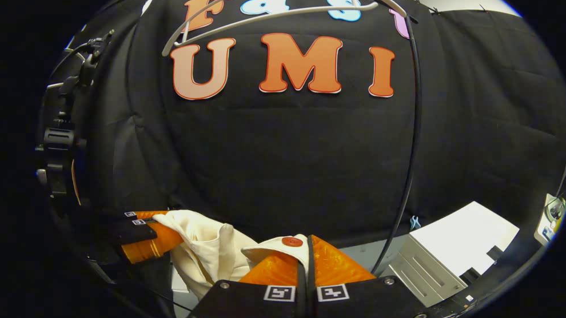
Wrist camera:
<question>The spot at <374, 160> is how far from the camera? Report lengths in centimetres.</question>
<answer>94.1 cm.</answer>
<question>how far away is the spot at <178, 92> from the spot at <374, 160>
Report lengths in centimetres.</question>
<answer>110.8 cm.</answer>
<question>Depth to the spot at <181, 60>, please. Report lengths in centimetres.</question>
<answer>64.2 cm.</answer>
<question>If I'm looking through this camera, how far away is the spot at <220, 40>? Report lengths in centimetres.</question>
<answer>63.1 cm.</answer>
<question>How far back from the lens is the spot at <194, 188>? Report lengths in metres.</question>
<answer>0.937 m.</answer>
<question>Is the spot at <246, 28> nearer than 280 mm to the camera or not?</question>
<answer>Nope.</answer>
